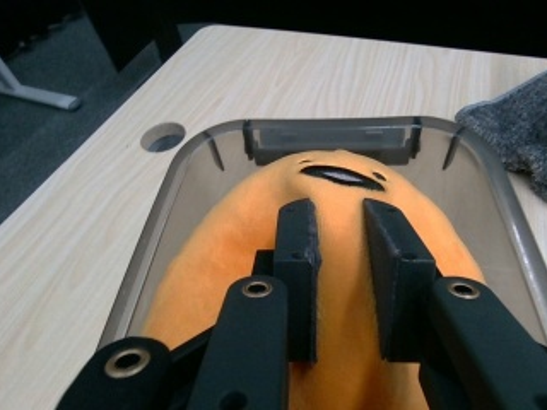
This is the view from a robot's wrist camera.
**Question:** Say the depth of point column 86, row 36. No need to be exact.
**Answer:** 211 cm

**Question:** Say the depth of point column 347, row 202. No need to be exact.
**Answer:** 11 cm

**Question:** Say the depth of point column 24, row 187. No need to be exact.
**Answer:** 139 cm

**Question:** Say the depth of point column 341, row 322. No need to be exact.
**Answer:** 9 cm

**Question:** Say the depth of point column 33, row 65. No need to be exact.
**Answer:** 196 cm

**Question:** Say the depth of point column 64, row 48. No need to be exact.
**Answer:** 205 cm

